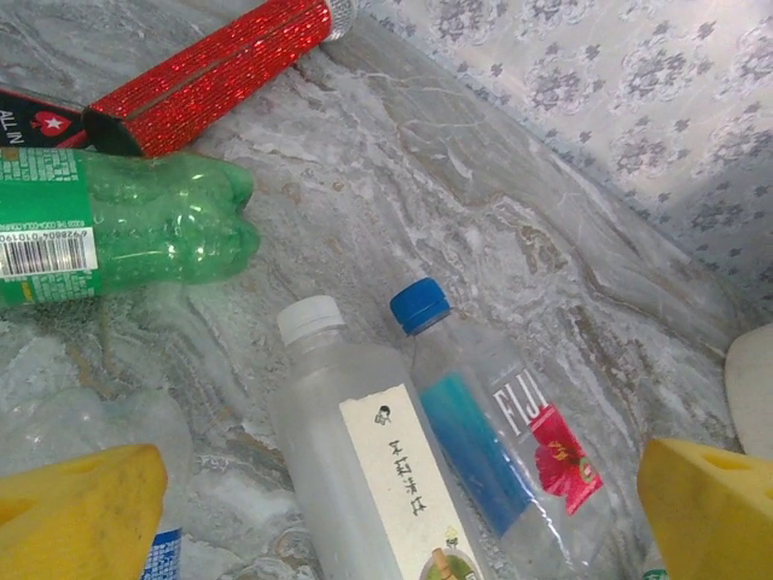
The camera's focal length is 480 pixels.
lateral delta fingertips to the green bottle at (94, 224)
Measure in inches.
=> 4.5in left
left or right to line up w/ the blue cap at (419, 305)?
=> right
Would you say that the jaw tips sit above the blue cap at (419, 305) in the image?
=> no
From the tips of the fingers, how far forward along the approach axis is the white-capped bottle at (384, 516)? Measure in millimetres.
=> 56mm
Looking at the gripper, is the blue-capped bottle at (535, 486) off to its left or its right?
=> right
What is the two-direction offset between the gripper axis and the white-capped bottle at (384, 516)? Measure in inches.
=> 0.2in left, 3.3in down
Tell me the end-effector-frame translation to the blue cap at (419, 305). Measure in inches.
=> 0.5in right, 1.8in down, 6.2in forward
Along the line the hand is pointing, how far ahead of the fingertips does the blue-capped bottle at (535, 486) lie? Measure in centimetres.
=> 9.5cm
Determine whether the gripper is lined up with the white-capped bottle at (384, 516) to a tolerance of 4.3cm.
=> no
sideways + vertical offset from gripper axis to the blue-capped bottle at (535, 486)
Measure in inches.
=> 2.6in right, 4.3in down
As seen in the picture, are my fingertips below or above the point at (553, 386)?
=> below
